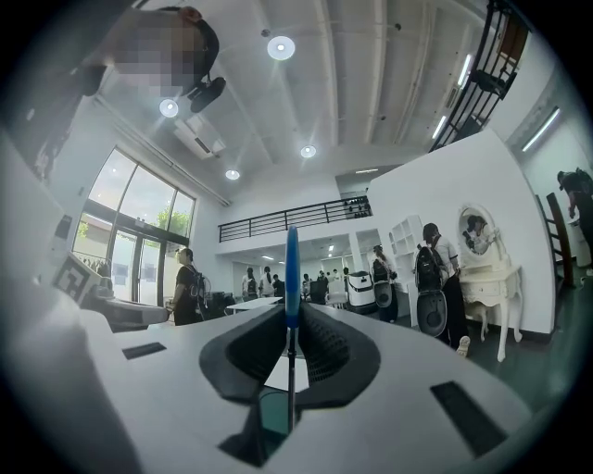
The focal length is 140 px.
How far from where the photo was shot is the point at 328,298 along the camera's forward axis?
3379 millimetres

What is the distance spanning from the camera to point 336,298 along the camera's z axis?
332.2cm

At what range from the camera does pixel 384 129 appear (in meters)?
4.212

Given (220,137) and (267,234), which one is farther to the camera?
(267,234)

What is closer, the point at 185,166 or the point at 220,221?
the point at 185,166

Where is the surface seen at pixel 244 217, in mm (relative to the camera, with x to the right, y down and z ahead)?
(-2034, -710, 5495)

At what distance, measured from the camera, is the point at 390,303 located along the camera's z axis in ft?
6.831

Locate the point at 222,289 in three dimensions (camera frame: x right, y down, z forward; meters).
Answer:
(-2.891, 2.225, 5.122)

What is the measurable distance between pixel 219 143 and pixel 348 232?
4.863 meters

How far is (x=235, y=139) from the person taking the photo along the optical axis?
167.61 inches

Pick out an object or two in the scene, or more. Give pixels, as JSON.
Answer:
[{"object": "scissors", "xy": [292, 279]}]

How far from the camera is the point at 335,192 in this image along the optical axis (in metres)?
4.881

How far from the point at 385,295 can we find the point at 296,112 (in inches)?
219.87

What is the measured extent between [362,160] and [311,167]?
2.091 metres

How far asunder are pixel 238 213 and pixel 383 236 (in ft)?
17.590

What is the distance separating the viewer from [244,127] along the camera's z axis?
12.822ft

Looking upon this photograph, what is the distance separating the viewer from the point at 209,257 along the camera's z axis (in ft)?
15.892

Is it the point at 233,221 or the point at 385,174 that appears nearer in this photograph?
the point at 385,174
